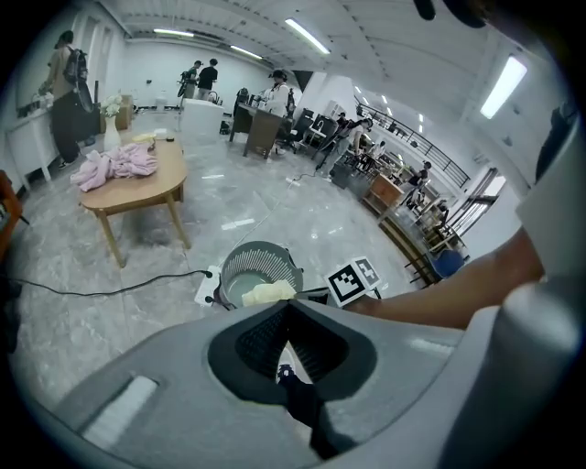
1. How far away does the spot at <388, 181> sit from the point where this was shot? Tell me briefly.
2.33 m.
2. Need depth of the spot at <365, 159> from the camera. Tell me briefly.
Roughly 3.70 m.
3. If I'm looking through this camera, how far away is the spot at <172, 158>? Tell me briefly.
The depth is 0.55 m.
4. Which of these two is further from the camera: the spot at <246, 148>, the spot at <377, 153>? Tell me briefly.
The spot at <377, 153>, I'd say.
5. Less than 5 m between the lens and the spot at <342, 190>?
yes
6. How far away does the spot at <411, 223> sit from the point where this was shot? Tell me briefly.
About 2.99 m from the camera.
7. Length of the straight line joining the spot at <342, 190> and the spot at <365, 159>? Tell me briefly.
About 1.96 m, straight-line.
